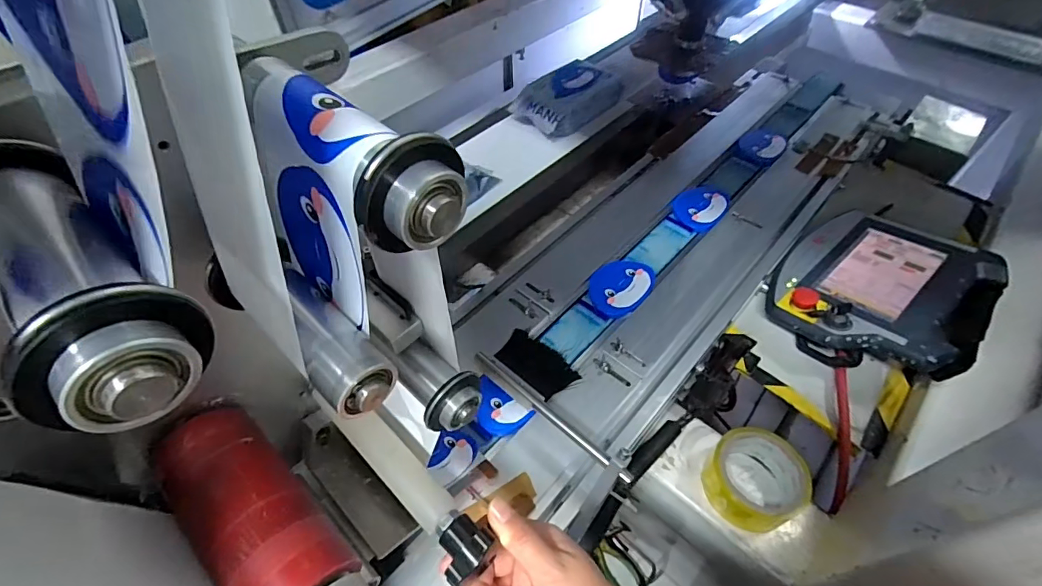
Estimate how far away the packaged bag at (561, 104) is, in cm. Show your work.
Edge pixels: (528, 124), (609, 71)
Actual size: about 17.9 cm
Size in the image = sqrt((609 - 528)^2 + (124 - 71)^2) = 97 px
Focal length: about 480 px
Distance = focal length * actual size / size in the image = 480 * 17.9 / 97 = 88.6 cm
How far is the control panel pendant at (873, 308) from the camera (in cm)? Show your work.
Edge pixels: (775, 270), (985, 333)
Actual size: about 27.4 cm
Size in the image = sqrt((985 - 775)^2 + (333 - 270)^2) = 219 px
Distance = focal length * actual size / size in the image = 480 * 27.4 / 219 = 60.1 cm
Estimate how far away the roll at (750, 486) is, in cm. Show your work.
Edge pixels: (700, 478), (812, 478)
Actual size: about 12.3 cm
Size in the image = 812 - 700 = 112 px
Distance = focal length * actual size / size in the image = 480 * 12.3 / 112 = 52.7 cm
